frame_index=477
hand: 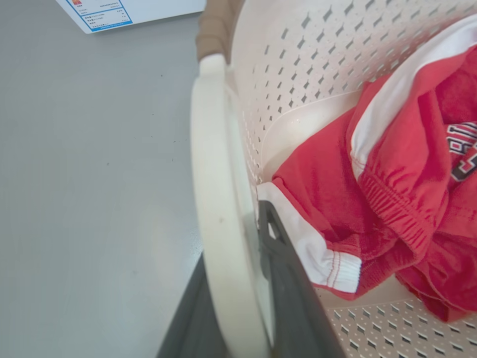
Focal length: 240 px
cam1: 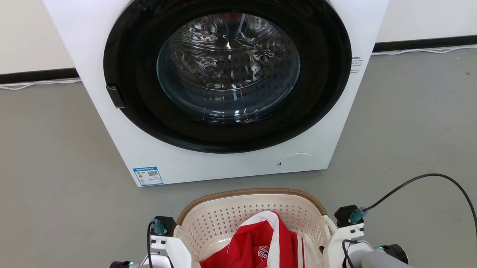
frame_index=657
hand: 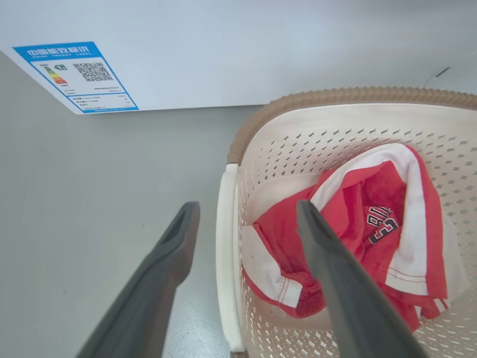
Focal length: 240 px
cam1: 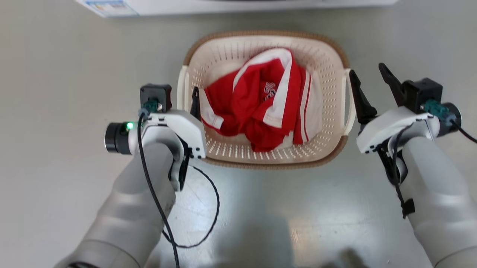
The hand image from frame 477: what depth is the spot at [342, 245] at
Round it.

15 cm

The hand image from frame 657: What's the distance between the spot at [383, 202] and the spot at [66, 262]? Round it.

38 cm

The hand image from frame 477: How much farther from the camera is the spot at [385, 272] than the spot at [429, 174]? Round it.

4 cm

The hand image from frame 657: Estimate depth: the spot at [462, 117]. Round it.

20 cm

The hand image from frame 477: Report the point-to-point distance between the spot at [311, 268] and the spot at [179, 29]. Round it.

42 cm

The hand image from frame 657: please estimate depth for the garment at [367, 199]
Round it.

26 cm

